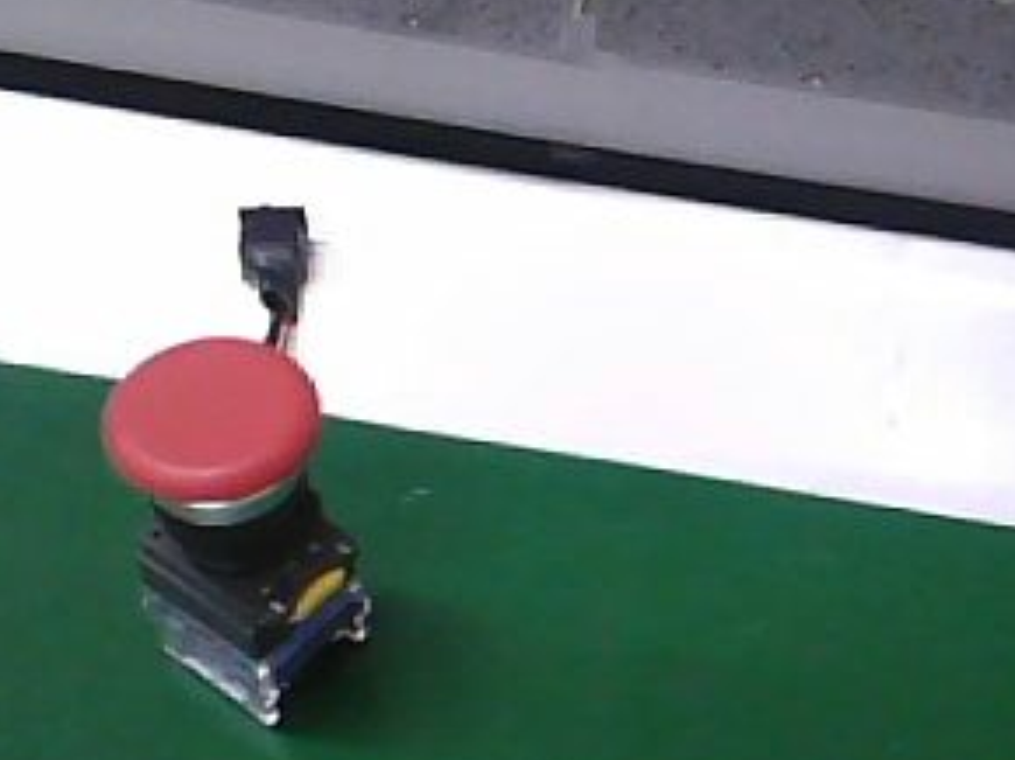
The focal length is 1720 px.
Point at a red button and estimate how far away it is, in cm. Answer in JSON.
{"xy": [208, 425], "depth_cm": 29.7}
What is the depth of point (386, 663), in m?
0.357
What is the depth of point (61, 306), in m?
0.520
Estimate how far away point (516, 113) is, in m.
0.555
